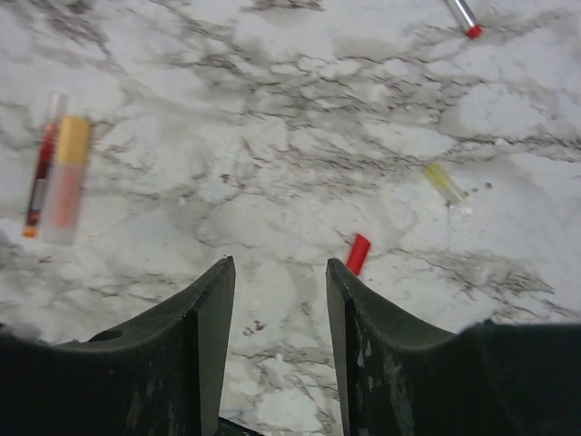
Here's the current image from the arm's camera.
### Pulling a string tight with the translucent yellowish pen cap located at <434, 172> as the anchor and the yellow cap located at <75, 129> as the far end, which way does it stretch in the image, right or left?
left

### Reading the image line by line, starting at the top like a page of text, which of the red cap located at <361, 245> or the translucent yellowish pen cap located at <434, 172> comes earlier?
the translucent yellowish pen cap

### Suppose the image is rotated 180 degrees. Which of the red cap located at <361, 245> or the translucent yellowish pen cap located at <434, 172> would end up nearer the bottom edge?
the translucent yellowish pen cap

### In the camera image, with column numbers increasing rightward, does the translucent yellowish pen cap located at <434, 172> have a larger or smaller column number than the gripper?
larger

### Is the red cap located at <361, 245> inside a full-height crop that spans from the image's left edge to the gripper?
no

